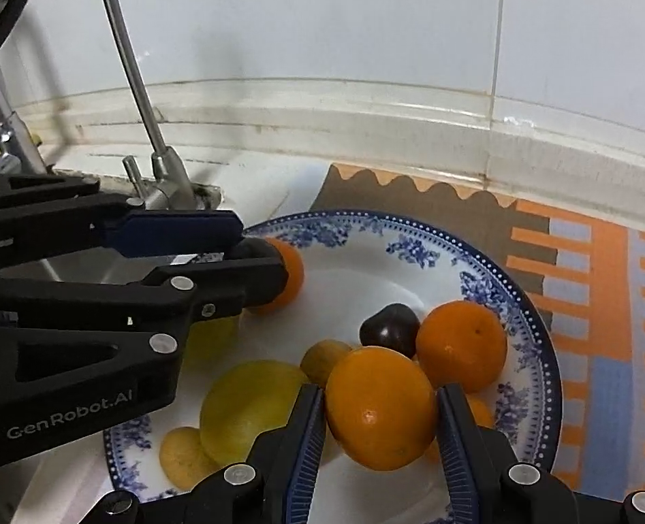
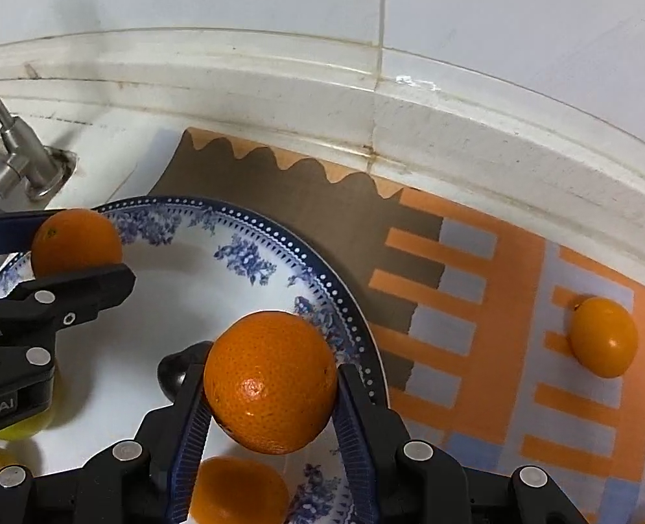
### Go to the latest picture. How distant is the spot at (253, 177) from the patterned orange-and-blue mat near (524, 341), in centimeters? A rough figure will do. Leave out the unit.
16

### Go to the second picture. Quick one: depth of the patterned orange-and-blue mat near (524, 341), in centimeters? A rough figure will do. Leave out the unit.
16

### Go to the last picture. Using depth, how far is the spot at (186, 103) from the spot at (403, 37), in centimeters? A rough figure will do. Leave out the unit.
15

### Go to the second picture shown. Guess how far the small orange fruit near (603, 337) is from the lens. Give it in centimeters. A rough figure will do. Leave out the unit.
14

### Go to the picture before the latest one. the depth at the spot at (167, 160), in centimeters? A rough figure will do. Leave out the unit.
29

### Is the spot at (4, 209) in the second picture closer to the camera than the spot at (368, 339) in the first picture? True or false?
False

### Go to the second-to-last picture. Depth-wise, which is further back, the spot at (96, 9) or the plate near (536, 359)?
spot at (96, 9)

